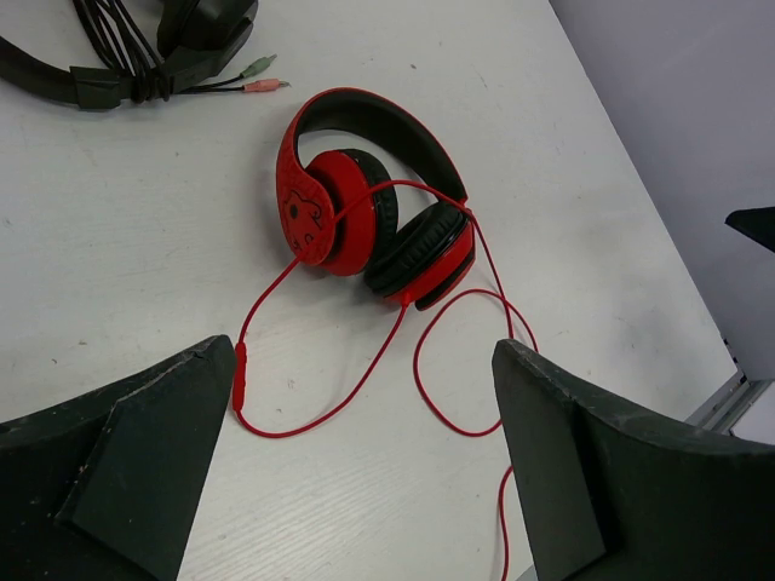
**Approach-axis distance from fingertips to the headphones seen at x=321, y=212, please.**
About 151 mm

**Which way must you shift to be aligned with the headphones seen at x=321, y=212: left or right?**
Left

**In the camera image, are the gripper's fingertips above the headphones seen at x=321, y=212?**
No

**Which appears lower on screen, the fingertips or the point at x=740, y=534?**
The point at x=740, y=534

